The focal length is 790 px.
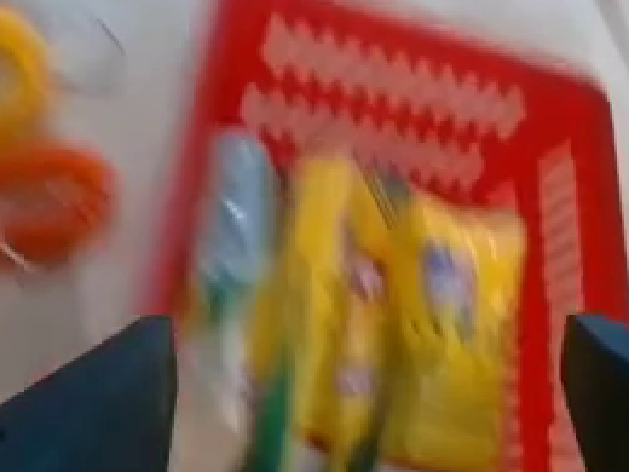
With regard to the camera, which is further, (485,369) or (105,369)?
(485,369)

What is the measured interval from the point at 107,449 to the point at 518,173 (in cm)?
18.6

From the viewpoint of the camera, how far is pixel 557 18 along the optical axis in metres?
0.319

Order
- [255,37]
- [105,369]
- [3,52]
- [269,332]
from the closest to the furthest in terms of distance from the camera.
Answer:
1. [105,369]
2. [269,332]
3. [255,37]
4. [3,52]

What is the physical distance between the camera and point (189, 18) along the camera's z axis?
0.259m

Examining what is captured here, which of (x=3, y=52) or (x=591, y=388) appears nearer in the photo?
(x=591, y=388)

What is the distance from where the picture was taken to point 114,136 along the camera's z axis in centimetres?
23.2

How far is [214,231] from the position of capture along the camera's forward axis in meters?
0.190

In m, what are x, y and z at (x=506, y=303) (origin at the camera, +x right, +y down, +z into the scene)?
(0.046, 0.016, 0.190)

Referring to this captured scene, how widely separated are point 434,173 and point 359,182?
69 millimetres

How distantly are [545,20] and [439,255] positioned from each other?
0.567 feet

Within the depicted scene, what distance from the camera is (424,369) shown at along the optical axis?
179mm

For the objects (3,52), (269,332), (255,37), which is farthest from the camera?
(3,52)

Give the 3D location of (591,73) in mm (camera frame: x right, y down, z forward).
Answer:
(111, -65, 311)

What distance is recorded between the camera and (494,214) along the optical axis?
24.6 centimetres

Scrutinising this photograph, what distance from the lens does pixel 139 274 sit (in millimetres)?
216

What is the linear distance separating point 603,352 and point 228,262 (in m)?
0.109

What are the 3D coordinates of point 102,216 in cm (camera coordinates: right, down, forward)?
(-5.8, -0.6, 21.4)

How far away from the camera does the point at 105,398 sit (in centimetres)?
7.8

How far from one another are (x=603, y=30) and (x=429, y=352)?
0.679 ft

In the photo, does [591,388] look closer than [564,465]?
Yes

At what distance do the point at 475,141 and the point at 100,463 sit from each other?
18.7 centimetres

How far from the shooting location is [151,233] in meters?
0.222
